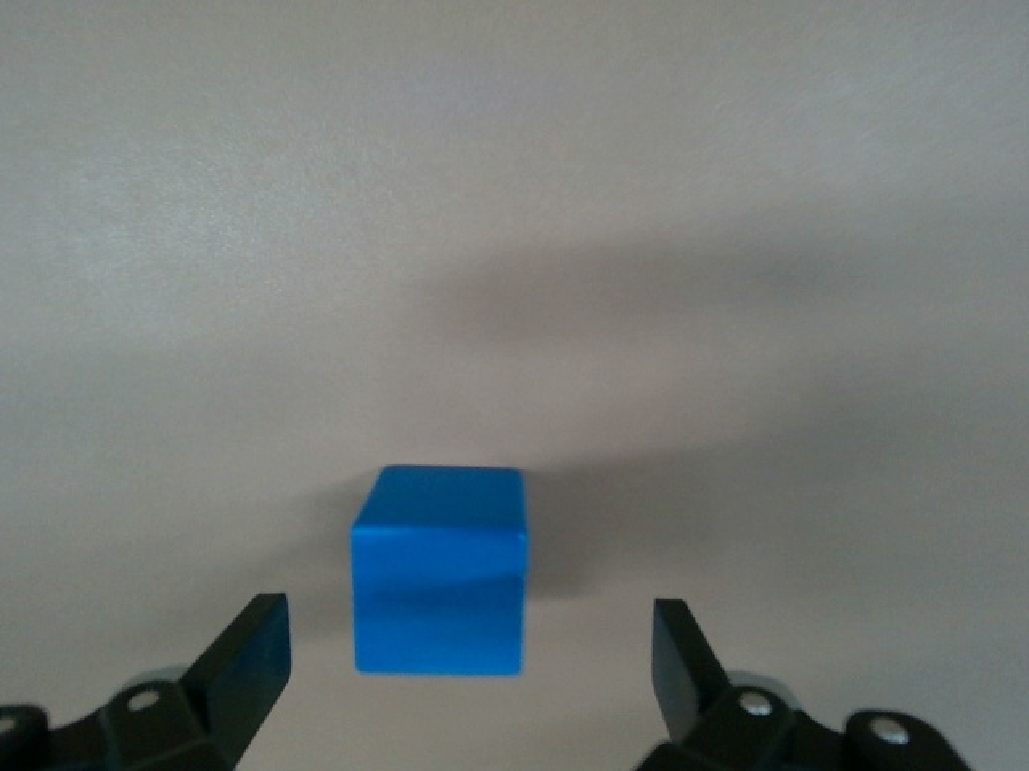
Q1. Grasp planning: width of the blue block at (442, 591)? Give it in centimetres.
A1. 5.0cm.

